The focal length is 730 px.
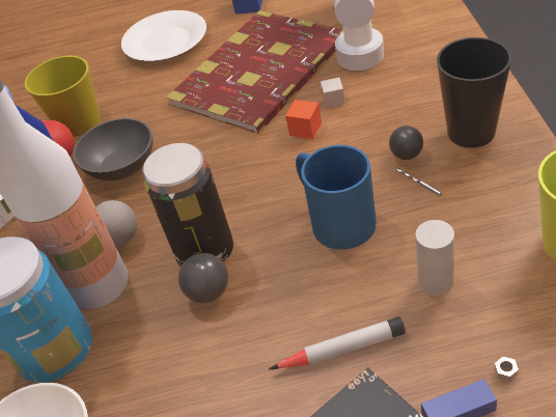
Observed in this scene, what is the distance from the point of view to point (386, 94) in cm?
102.2

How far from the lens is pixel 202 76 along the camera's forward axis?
3.618 ft

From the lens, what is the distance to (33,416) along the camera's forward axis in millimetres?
747

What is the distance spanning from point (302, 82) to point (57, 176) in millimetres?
450

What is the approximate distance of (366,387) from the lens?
685 millimetres

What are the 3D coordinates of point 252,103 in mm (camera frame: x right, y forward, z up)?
(-35, 1038, 148)

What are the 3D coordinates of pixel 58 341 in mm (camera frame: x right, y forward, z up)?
(-222, 750, -135)

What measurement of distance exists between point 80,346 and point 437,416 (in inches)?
14.80

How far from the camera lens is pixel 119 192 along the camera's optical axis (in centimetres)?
97.5

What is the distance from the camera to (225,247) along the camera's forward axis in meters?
0.84

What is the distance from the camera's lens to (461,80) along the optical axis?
83.7cm

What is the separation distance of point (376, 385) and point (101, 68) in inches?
29.03

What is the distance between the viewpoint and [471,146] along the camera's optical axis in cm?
92.0
